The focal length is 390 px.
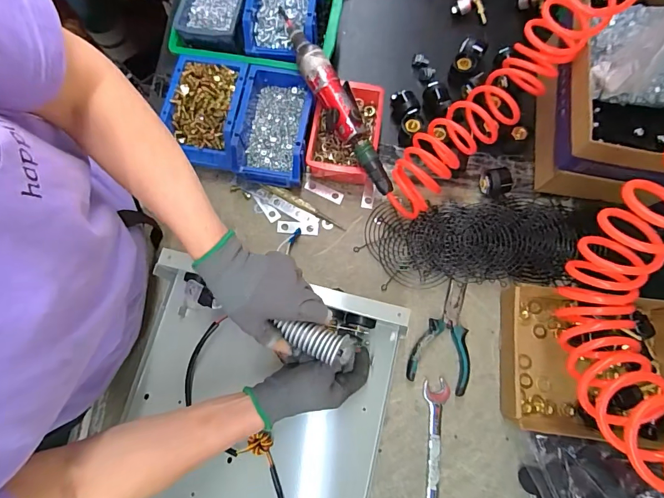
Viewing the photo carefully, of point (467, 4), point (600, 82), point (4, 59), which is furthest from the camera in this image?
point (467, 4)

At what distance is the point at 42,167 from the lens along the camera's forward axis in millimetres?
254

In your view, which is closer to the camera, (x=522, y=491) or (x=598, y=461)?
(x=598, y=461)

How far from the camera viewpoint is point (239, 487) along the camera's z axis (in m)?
0.49

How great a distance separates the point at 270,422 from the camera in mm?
428

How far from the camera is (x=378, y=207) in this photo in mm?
597

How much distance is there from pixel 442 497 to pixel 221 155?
547 mm

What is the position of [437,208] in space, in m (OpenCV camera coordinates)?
(0.157, -0.060, 0.589)

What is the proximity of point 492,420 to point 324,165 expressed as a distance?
1.346 feet

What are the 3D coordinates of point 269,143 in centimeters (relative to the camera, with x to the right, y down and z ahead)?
(-9.4, -15.8, 58.4)

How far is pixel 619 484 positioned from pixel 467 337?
8.57 inches

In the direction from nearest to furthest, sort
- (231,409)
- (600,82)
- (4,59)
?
(4,59) → (231,409) → (600,82)

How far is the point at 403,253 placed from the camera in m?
0.57

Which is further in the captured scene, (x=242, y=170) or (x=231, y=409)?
(x=242, y=170)

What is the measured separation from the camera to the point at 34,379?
0.26 meters

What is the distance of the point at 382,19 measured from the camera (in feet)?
2.24

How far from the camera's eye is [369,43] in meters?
0.68

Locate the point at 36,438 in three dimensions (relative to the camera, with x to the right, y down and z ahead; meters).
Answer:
(-0.211, 0.135, 0.277)

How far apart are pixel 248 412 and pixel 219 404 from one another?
0.115ft

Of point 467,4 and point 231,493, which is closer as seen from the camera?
point 231,493

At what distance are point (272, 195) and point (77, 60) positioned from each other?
31.8 centimetres

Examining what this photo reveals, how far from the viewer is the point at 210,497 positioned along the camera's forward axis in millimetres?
483

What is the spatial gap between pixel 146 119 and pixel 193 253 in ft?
0.41
